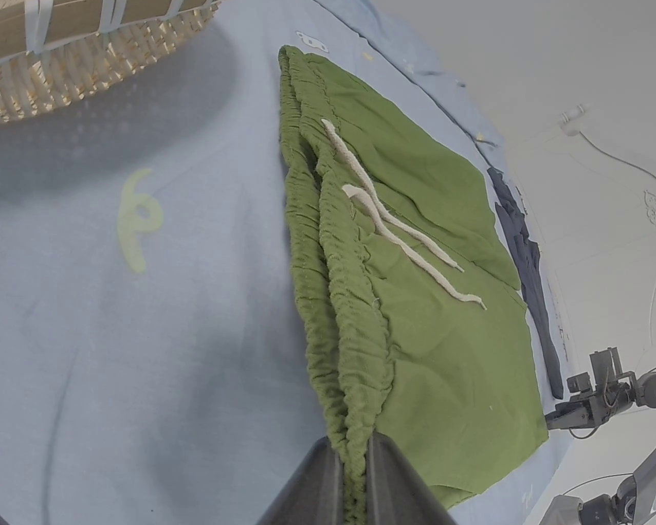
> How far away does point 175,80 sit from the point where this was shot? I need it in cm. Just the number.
15.1
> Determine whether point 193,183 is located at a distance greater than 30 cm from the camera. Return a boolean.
False
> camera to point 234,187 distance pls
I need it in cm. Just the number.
14.9
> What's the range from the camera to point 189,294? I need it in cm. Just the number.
11.1
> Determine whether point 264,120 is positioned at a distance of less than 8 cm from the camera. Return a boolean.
False
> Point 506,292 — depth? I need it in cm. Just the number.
35.7
